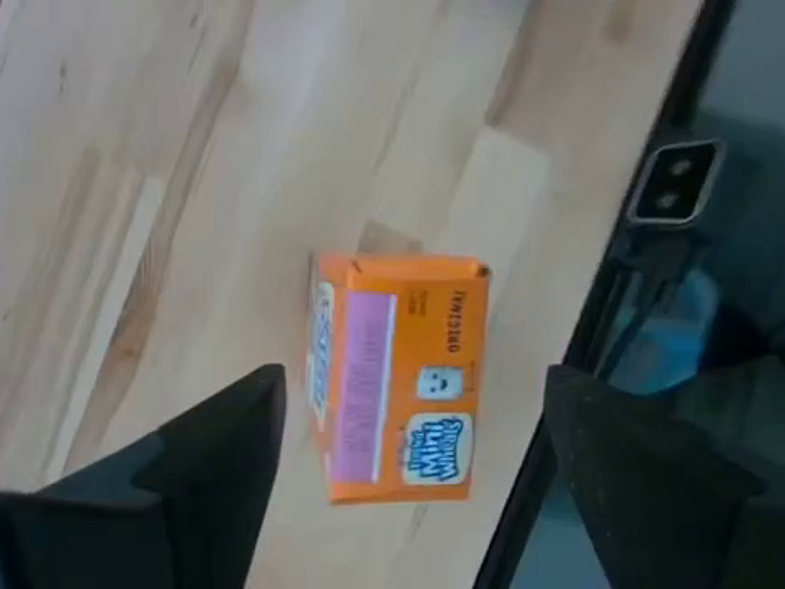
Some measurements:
Query: how far away is the orange Frosted Mini box located at column 398, row 318 from the camera in this shot
In meters, please. A rough figure will do.
Result: 0.15 meters from the camera.
